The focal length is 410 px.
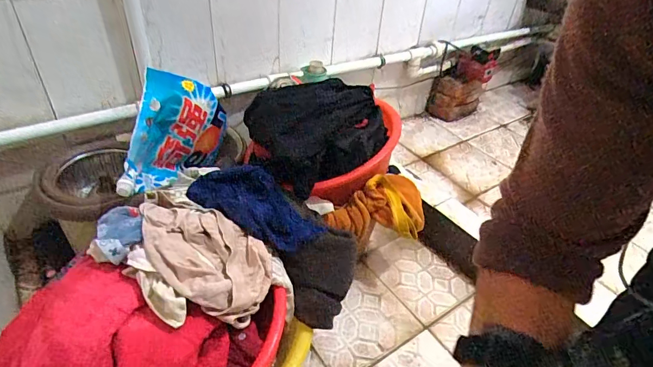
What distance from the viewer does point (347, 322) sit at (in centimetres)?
94.2

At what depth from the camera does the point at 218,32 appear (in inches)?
45.59

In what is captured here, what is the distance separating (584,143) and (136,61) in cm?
102.0

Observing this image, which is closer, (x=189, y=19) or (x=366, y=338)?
(x=366, y=338)

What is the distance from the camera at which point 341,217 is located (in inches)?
34.73

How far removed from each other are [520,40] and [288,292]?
162.9 centimetres

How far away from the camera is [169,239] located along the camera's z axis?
0.591 meters

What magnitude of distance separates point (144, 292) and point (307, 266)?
272mm

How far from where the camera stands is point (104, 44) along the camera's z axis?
90.6cm

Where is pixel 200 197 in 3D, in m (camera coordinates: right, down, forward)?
(-0.228, 0.025, 0.735)

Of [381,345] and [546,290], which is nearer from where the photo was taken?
[546,290]

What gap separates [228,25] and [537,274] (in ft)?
3.625

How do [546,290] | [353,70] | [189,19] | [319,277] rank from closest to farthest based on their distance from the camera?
[546,290]
[319,277]
[189,19]
[353,70]

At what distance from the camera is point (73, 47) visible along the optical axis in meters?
0.868

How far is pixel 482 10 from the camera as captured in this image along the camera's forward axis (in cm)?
166.1

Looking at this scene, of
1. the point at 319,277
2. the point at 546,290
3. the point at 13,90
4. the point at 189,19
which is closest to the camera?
the point at 546,290

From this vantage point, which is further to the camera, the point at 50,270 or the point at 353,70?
the point at 353,70

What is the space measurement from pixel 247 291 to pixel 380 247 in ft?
1.976

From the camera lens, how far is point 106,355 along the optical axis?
49.6 cm

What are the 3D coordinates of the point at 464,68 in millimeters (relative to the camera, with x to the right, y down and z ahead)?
(555, -463, 1625)

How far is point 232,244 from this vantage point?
633mm

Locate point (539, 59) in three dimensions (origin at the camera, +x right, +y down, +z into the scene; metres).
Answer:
(1.094, -0.639, 2.085)

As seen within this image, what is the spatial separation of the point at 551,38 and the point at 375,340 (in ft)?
5.371
